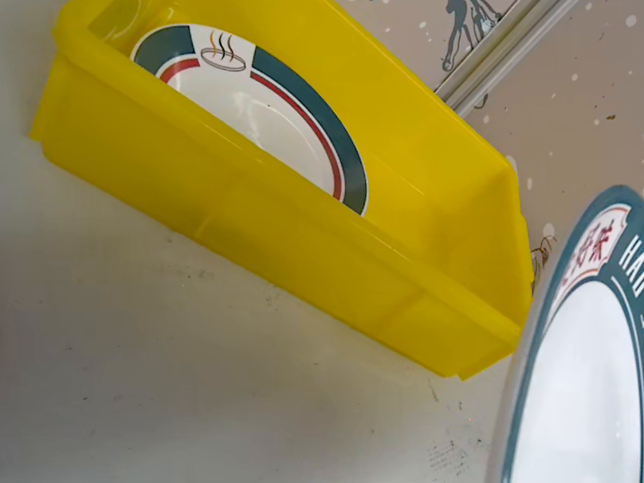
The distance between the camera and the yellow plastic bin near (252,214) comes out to 385 millimeters.
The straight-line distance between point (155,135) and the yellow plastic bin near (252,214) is 69 millimeters.
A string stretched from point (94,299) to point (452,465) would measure 280 millimeters.
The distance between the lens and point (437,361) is 462 millimeters.
